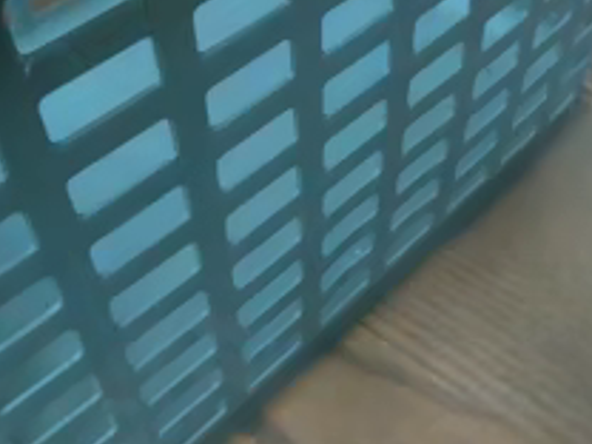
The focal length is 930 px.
### How much distance lies between point (83, 317) and the grey plastic lattice basket seen at (234, 132), point to point? No need to be exact.
I get 56 mm.

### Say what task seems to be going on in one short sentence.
The task isn't clear, as only a basket's side and the surface under it can be made out.

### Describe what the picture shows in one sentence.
A slightly blurry close-up shows the side of a blue-green plastic basket with rows of rectangular openings, resting on a brown wood-grain surface.

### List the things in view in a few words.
blue-green plastic basket, wood-grain surface

### Which is the far one, point (391, 354) or the grey plastic lattice basket seen at (234, 132)?
Point (391, 354) is further away.

